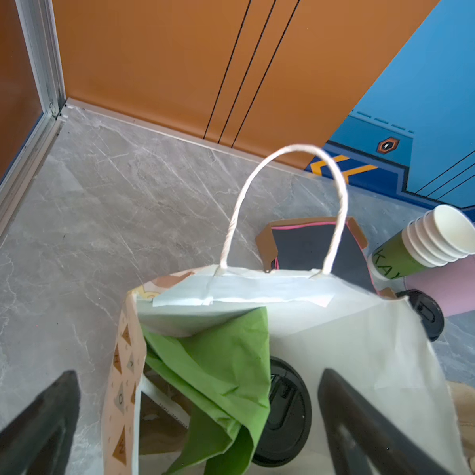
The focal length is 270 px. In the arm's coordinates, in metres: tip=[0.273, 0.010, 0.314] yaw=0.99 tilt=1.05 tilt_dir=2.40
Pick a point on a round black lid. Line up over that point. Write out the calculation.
Round black lid: at (288, 415)
Going straight down, the gripper lands at: (138, 403)
Error right in the image ≈ 0.131 m
Error up in the image ≈ -0.011 m
Image right, in the arm's axes = (cos(yaw), sin(yaw)) = (cos(0.99), sin(0.99)) = (0.549, 0.836)
Image up, in the arm's axes = (-sin(yaw), cos(yaw)) = (-0.836, 0.549)
Move = error right × image right + error up × image up = 0.131 × (0.549, 0.836) + (-0.011) × (-0.836, 0.549) = (0.081, 0.103) m
Target = tip + move = (0.273, 0.010) + (0.081, 0.103) = (0.354, 0.113) m
Length of the move = √(0.081² + 0.103²) = 0.131 m
Lined up before moving (within 0.02 m)? 0.131 ≥ 0.02, so no
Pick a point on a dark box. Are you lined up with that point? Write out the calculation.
Dark box: at (311, 246)
Going straight down, the gripper lands at: (138, 403)
Error right in the image ≈ 0.281 m
Error up in the image ≈ 0.232 m
Image right, in the arm's axes = (cos(yaw), sin(yaw)) = (cos(0.99), sin(0.99)) = (0.549, 0.836)
Image up, in the arm's axes = (-sin(yaw), cos(yaw)) = (-0.836, 0.549)
Move = error right × image right + error up × image up = 0.281 × (0.549, 0.836) + 0.232 × (-0.836, 0.549) = (-0.040, 0.362) m
Target = tip + move = (0.273, 0.010) + (-0.040, 0.362) = (0.233, 0.372) m
Length of the move = √((-0.040)² + 0.362²) = 0.364 m
Lined up (within 0.02 m)? 0.364 ≥ 0.02, so no
